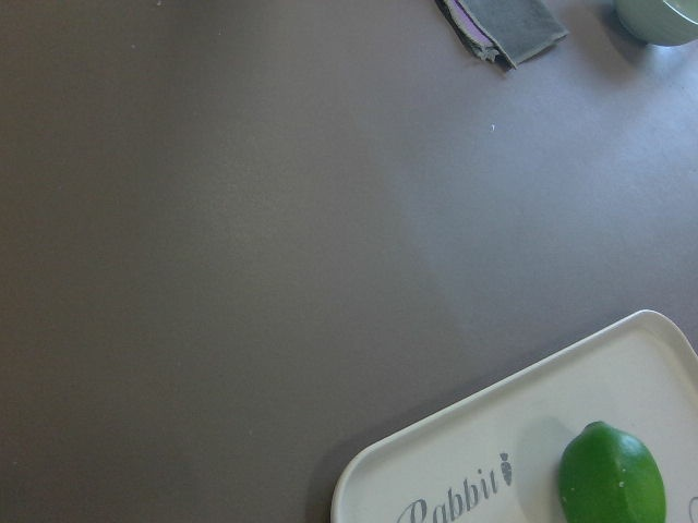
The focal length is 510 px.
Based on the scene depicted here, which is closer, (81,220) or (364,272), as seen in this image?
(81,220)

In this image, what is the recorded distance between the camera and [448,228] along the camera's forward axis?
13.84 inches

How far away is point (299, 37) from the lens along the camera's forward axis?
14.78 inches

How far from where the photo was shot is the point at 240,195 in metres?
0.300

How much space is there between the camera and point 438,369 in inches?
11.82

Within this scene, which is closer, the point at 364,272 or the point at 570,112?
the point at 364,272

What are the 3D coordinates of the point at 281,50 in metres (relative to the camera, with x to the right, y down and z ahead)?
(-0.048, -0.153, 0.363)

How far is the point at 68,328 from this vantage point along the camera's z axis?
23.5 centimetres

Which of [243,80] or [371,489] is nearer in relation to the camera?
[371,489]

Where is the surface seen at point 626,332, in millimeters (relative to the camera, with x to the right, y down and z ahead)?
(202, 50, 370)

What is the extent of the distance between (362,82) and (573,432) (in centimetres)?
28.2

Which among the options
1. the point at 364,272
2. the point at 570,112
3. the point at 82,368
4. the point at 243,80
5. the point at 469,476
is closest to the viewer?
the point at 82,368

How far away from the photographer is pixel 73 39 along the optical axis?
0.302 m

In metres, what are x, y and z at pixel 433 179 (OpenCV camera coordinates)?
(0.061, -0.062, 0.366)

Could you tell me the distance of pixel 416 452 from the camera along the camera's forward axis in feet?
0.890

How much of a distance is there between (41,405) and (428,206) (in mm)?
252

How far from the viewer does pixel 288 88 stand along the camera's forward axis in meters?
0.350

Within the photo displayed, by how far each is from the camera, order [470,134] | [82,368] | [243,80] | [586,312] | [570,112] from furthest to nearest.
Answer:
[570,112] → [470,134] → [586,312] → [243,80] → [82,368]

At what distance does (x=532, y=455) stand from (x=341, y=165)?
21.6 centimetres

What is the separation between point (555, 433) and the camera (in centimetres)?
31.1

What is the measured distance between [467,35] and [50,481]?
0.445m

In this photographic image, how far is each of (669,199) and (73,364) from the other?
1.633 feet

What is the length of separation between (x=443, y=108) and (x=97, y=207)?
26.5 cm
